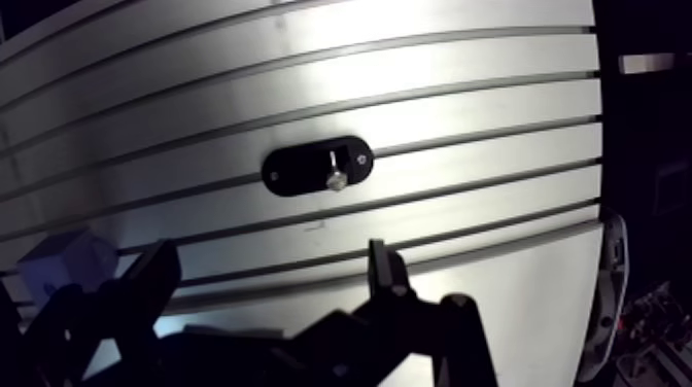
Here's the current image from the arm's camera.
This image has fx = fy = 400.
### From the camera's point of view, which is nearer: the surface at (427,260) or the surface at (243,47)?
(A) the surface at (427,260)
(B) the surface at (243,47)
B

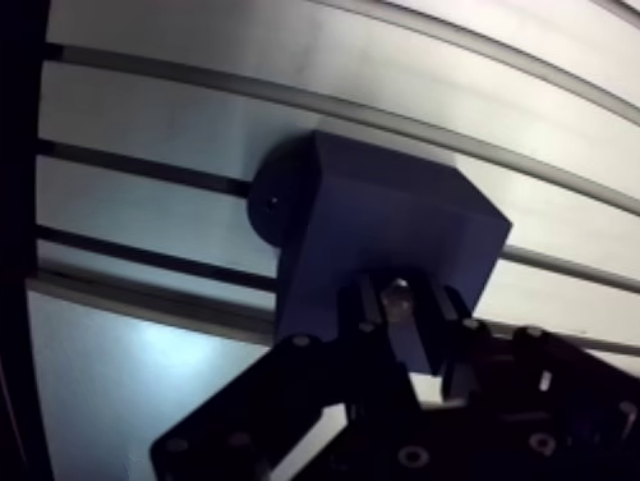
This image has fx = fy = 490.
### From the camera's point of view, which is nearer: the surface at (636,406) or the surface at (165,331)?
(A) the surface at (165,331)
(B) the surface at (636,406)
B

